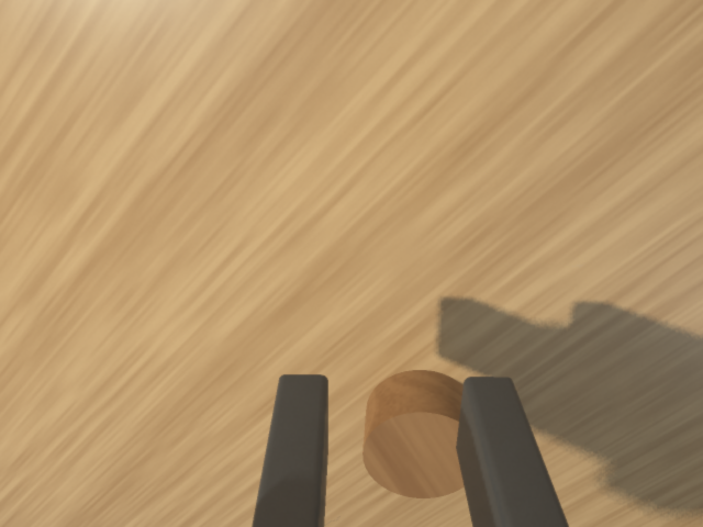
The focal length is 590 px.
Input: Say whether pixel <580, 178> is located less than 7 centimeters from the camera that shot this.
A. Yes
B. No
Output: B.
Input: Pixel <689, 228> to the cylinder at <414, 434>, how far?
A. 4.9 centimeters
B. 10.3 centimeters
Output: B.
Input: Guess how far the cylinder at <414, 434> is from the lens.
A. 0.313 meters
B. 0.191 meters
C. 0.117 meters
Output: B.
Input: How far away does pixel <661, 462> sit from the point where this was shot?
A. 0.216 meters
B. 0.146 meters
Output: A.
